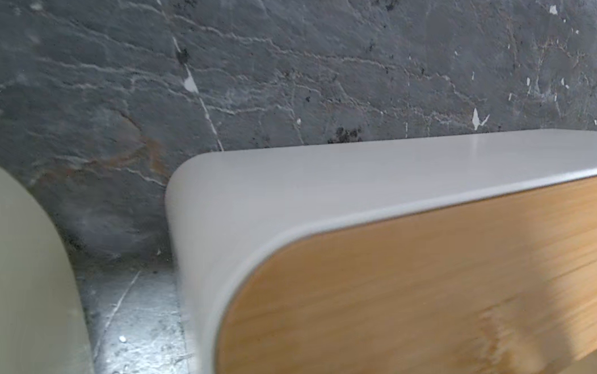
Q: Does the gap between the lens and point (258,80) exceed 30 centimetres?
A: No
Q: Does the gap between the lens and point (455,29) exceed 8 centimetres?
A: Yes
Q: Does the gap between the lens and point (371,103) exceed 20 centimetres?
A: No
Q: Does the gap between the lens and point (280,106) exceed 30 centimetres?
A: No
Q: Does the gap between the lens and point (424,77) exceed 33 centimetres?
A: No
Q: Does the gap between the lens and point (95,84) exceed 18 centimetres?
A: No
